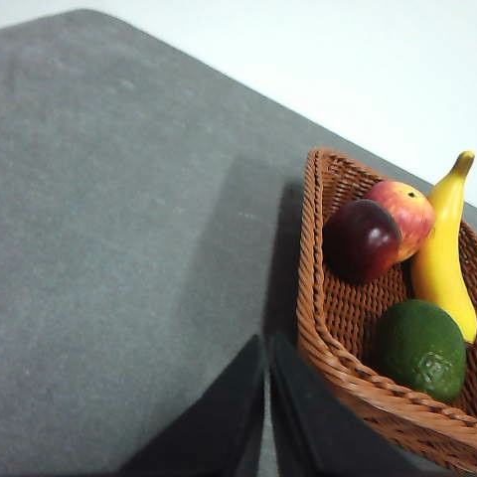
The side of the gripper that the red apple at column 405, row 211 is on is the right.
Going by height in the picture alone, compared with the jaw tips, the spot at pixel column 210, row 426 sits lower.
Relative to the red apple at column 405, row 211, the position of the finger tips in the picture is lower.
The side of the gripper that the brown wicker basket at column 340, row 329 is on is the right.
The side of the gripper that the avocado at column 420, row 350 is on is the right.
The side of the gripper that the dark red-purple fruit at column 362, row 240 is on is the right.
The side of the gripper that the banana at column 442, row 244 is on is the right.
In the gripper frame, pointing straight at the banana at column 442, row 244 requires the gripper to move down.
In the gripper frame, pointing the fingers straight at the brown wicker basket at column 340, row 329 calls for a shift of 5.1 cm to the right and 10.3 cm down.
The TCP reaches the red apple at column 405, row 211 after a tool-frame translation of 11.8 cm to the right, 4.3 cm down and 26.8 cm forward.
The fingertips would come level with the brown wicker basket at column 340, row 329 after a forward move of 17.6 cm.
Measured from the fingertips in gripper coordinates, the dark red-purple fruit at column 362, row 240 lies 7.1 cm to the right, 5.1 cm down and 21.8 cm forward.
